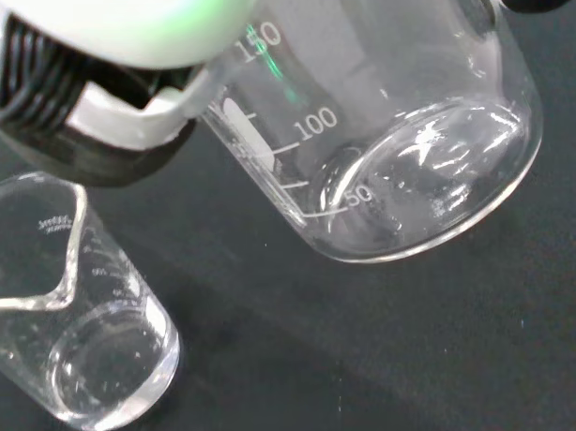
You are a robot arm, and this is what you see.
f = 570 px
closer one? the spot at x=165, y=268 / the spot at x=483, y=338
spot at x=483, y=338
Is distance camera to the spot at x=154, y=182 smaller than 0.2 m?
no
Which is closest to the camera between the spot at x=513, y=418 and the spot at x=15, y=399?
spot at x=513, y=418
i need the depth for the spot at x=373, y=377
Report lengths in meters.
0.243
depth from camera for the spot at x=151, y=312
Report lengths in meters.
0.260
